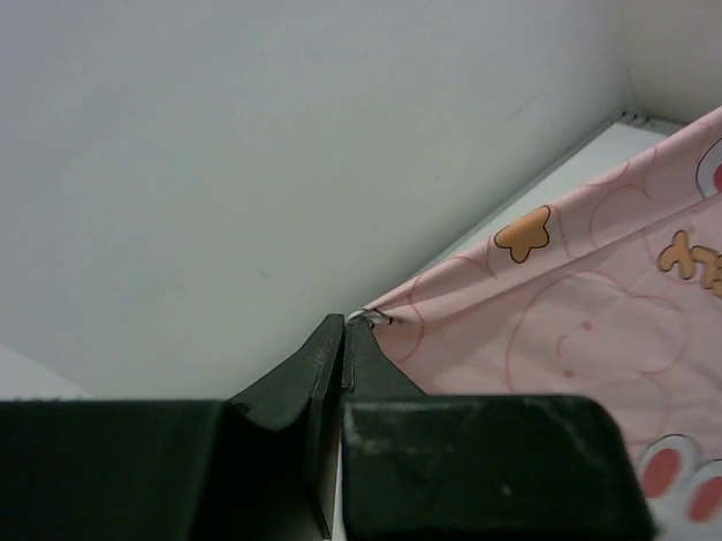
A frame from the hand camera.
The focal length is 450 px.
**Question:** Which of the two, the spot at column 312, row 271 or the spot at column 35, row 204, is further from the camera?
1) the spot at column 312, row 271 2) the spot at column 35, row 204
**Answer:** 1)

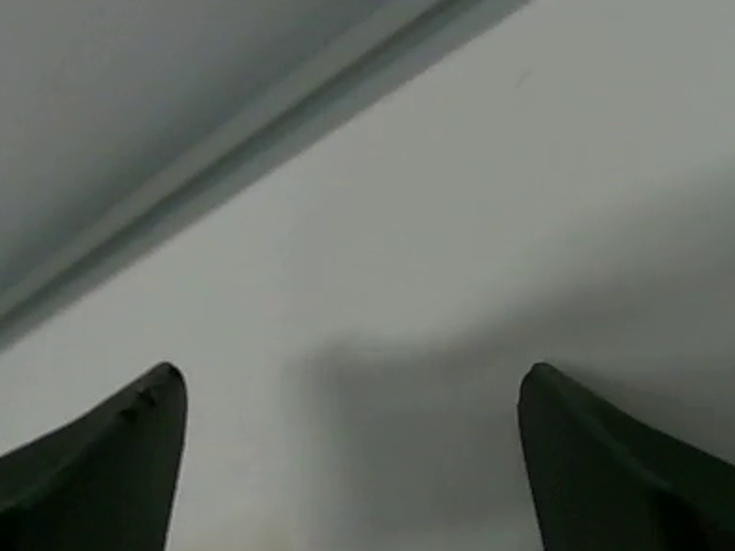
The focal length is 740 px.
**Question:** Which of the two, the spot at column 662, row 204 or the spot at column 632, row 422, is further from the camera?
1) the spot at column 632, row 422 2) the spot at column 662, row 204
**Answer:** 2)

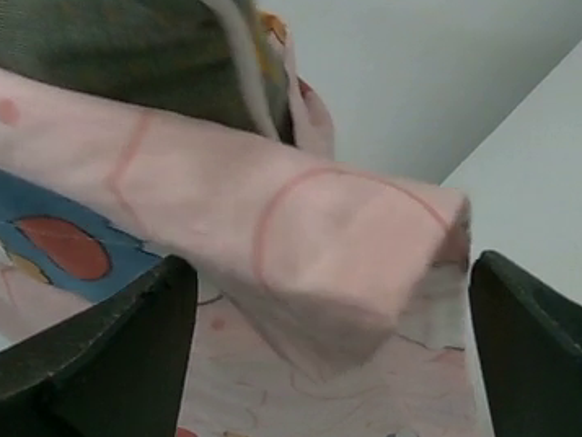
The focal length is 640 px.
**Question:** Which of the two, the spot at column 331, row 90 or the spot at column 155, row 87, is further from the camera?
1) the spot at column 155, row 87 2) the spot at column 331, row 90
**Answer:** 2)

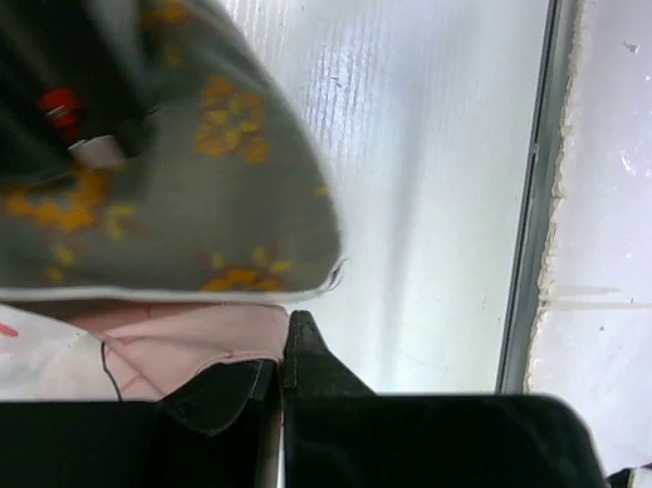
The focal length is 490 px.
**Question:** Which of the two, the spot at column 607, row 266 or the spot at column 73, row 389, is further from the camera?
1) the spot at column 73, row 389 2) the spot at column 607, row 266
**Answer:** 2)

